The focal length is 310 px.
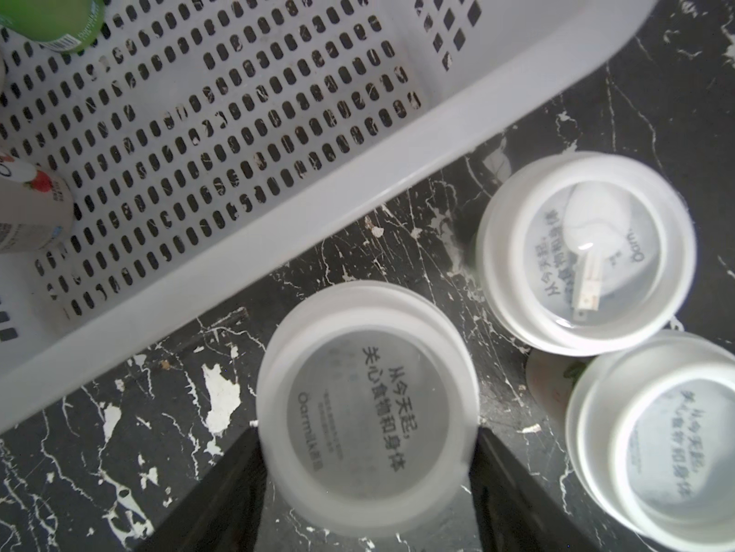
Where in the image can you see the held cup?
[353, 377]

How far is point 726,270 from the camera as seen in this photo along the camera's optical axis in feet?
0.582

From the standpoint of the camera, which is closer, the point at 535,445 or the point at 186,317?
the point at 186,317

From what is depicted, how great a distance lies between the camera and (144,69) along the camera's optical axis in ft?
0.608

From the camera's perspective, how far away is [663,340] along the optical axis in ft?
0.377

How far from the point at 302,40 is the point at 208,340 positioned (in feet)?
0.582

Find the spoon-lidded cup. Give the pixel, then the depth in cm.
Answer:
(587, 253), 11.4 cm

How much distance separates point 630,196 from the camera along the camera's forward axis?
4.21 inches

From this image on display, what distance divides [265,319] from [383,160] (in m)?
0.139

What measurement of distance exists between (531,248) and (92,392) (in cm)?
26.3

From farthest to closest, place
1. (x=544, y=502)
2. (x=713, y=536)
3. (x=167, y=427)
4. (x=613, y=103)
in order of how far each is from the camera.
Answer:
1. (x=167, y=427)
2. (x=613, y=103)
3. (x=713, y=536)
4. (x=544, y=502)

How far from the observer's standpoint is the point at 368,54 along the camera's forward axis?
176 millimetres

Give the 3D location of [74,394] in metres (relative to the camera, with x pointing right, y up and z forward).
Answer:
(-0.187, -0.071, 0.199)

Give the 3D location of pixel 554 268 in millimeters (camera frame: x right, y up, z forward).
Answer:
(73, 3, 120)

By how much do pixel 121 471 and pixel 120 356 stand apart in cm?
17.0

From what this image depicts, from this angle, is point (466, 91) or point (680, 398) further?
point (680, 398)

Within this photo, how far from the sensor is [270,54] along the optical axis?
179mm

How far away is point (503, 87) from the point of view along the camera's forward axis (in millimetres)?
79

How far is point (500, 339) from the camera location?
18.5 centimetres
